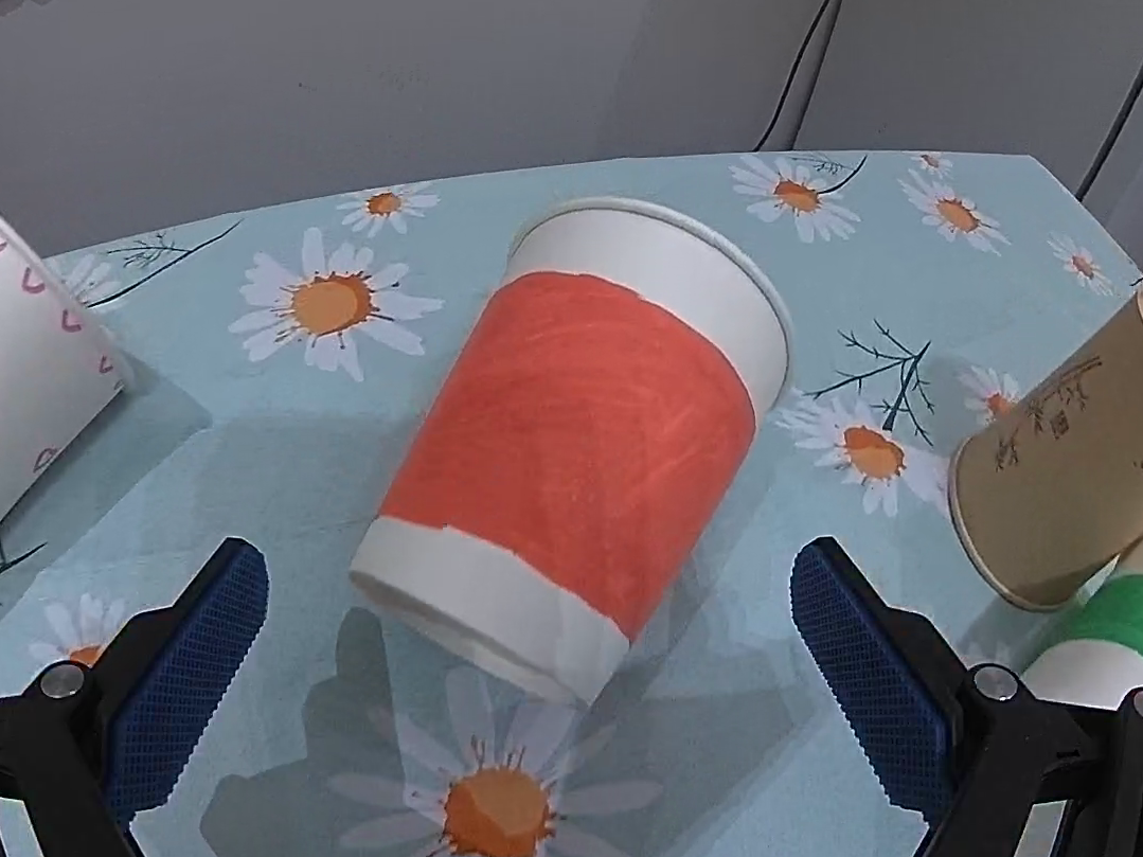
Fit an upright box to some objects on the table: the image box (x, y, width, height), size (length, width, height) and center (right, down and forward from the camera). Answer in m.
1. red and white cup: [351, 198, 440, 505], [0.090, 0.061, 0.067], [0.000, 0.010, 0.134] m

